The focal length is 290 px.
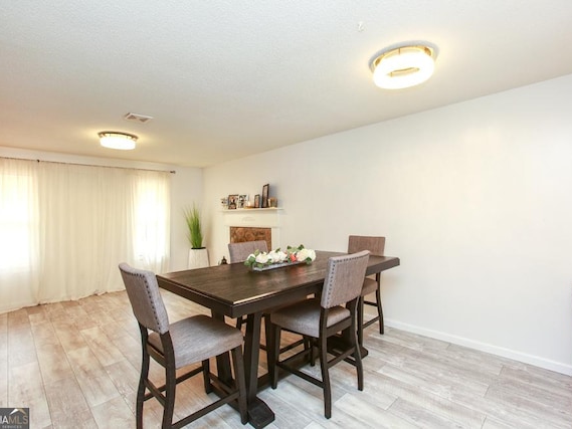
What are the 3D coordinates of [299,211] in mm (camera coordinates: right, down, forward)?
(186, -42, 4120)

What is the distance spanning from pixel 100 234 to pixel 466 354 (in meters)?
5.18

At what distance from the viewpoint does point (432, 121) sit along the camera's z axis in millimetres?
2856

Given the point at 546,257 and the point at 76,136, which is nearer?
the point at 546,257

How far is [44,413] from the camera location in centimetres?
188

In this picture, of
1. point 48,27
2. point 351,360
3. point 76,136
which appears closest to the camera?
point 48,27

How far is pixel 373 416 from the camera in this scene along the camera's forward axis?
179 cm

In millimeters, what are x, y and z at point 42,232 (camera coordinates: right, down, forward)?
(-3541, 264, 4245)

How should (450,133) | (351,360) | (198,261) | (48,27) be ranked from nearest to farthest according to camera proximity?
(48,27)
(351,360)
(450,133)
(198,261)

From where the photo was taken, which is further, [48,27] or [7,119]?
[7,119]

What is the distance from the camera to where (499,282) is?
2498mm

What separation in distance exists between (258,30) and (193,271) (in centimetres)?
171

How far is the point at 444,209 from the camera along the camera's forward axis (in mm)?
2793

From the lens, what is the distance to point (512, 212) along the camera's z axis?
7.97 feet

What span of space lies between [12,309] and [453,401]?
527cm

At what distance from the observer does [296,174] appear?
4160 mm

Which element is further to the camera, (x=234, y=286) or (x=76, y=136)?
(x=76, y=136)

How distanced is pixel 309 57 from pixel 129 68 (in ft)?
3.95

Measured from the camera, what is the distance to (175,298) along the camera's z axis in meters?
4.36

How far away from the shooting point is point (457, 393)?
6.55 ft

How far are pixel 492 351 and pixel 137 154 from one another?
510 centimetres

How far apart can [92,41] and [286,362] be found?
2.42 m

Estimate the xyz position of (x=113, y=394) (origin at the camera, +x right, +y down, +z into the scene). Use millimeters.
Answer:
(-1226, 1276, 2065)
